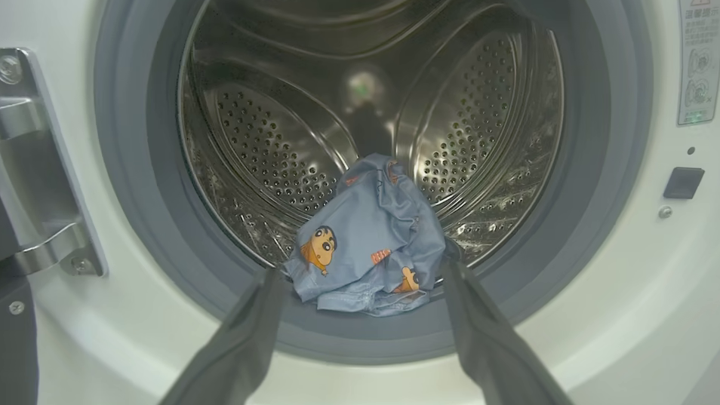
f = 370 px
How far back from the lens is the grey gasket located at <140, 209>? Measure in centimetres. 24.6 cm.
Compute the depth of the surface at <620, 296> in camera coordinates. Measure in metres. 0.282 m.
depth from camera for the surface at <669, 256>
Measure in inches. 10.4 in.
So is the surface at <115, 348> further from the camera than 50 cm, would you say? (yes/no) No.
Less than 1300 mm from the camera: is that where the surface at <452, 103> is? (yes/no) Yes.
